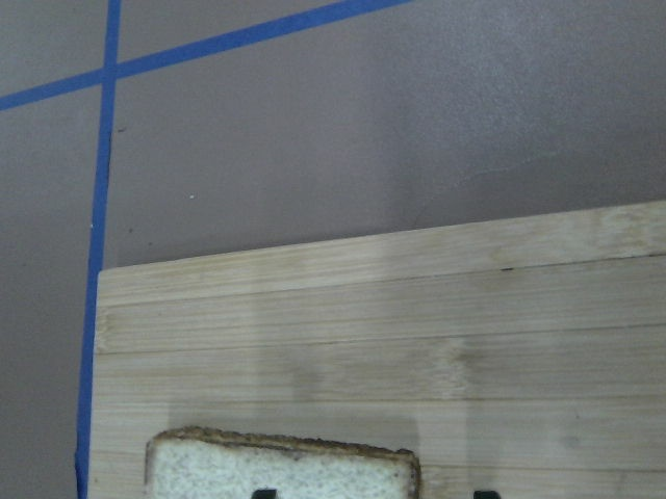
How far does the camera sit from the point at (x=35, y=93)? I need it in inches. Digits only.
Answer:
12.3
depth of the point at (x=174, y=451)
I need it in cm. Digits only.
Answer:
20.8
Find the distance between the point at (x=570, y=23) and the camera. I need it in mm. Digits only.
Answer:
203
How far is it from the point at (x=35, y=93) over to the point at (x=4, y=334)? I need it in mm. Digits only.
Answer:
155
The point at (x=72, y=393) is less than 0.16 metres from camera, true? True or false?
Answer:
False.
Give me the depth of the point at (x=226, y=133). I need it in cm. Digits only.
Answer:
25.4
